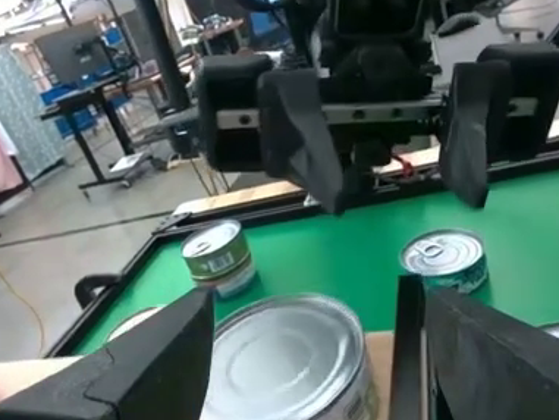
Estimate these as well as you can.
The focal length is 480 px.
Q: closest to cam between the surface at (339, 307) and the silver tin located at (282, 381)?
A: silver tin located at (282, 381)
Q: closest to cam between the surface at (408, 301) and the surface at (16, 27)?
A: surface at (408, 301)
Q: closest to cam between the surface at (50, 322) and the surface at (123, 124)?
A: surface at (50, 322)
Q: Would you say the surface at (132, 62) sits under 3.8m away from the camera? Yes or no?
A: no
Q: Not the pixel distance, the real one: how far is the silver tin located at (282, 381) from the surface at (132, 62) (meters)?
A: 5.07
